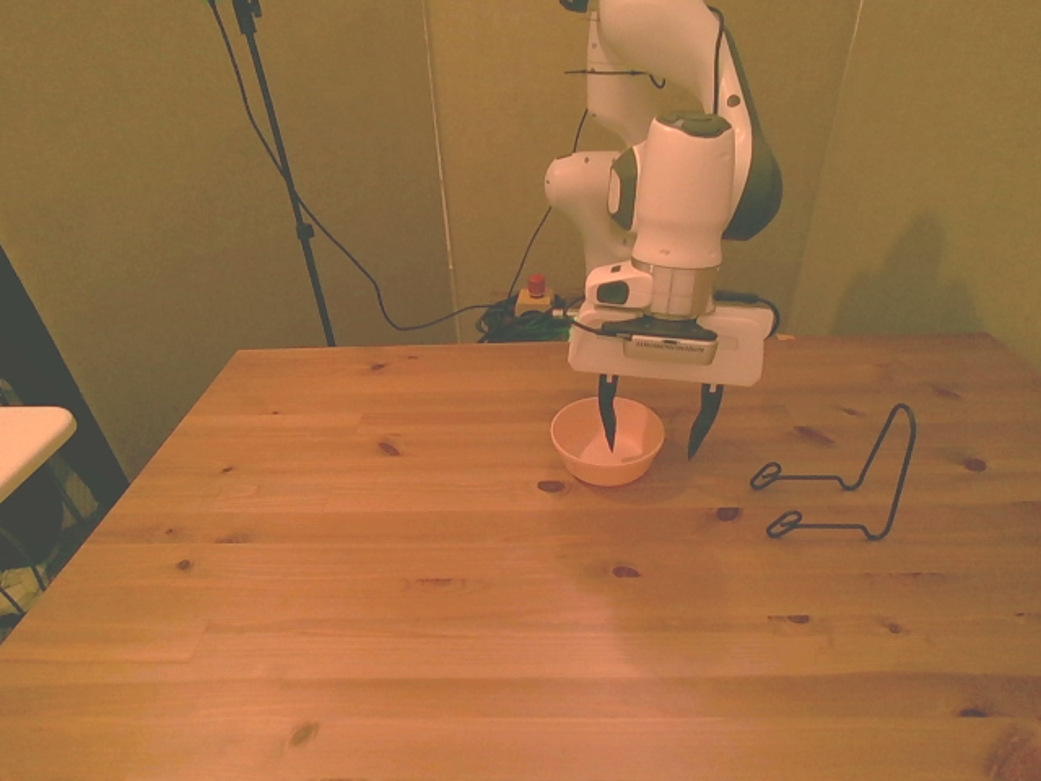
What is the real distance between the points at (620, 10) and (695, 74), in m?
0.11
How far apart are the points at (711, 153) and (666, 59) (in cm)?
23.7
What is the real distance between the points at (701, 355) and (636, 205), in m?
0.16
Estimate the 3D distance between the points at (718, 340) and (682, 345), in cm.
3.5
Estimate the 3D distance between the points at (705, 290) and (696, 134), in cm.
13.9
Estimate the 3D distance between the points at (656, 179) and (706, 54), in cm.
23.1
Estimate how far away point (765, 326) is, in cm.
64.4
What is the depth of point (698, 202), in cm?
57.1
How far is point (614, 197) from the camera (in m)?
0.66
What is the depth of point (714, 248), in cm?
60.4
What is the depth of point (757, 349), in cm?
64.0
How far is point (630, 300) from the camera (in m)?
0.63
